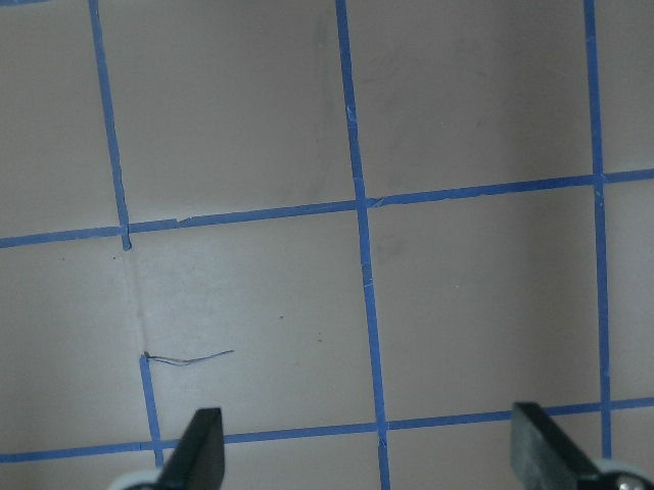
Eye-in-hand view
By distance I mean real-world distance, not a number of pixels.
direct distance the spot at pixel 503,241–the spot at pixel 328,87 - 234 millimeters
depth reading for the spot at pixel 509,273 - 487 millimeters
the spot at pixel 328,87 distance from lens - 469 millimeters
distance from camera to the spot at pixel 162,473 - 112 millimeters
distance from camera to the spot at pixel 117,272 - 496 millimeters
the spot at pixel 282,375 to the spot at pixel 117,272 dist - 204 millimeters
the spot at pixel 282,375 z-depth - 505 millimeters
